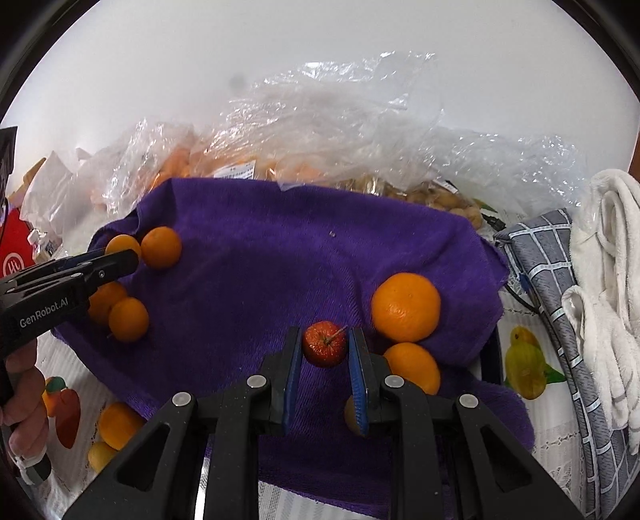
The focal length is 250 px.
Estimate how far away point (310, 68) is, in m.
0.194
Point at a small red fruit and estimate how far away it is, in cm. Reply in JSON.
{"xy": [324, 343], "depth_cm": 10.9}
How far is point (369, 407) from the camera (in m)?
0.069
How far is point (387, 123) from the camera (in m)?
0.205
